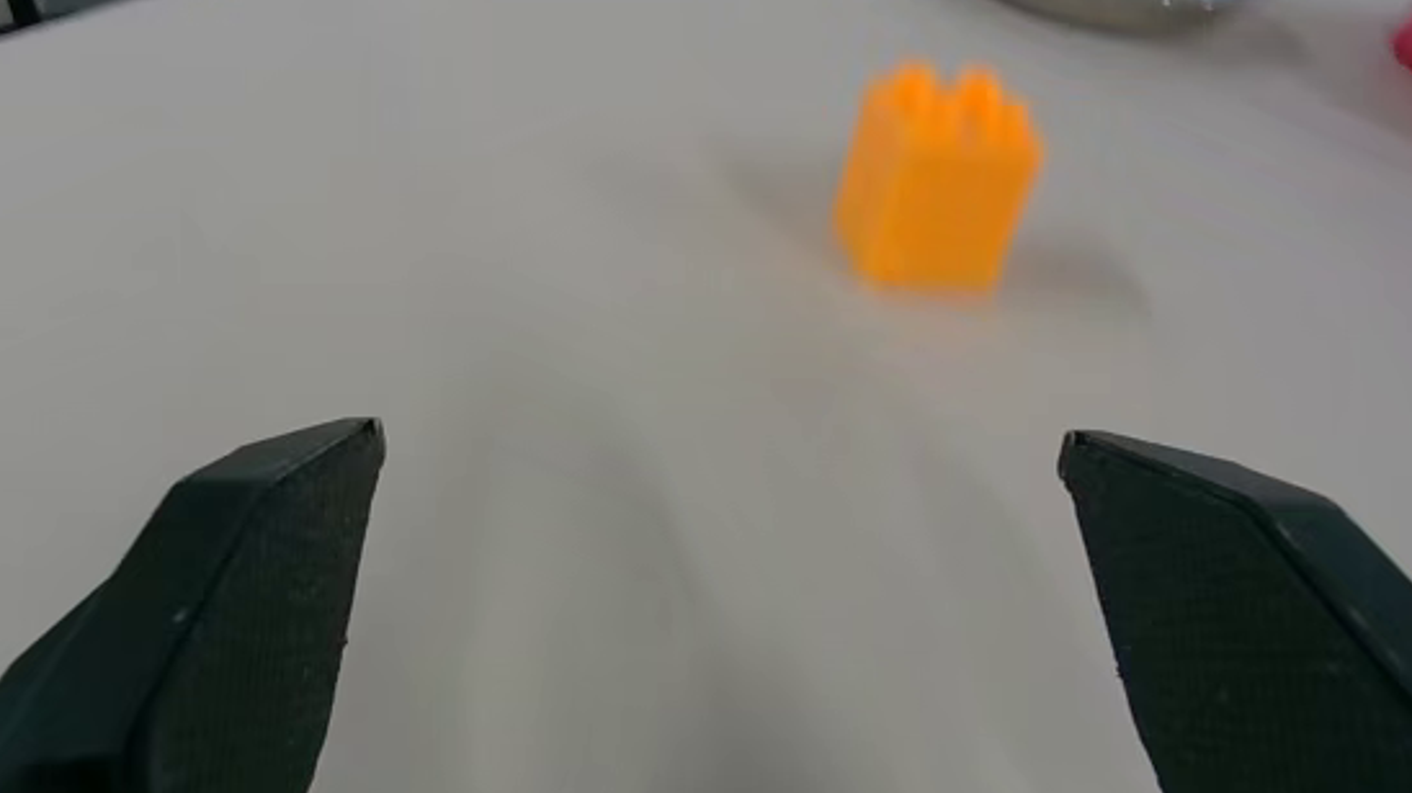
Determine the physical width of the orange-yellow cube. I need it in m. No need to be exact.
0.05 meters.
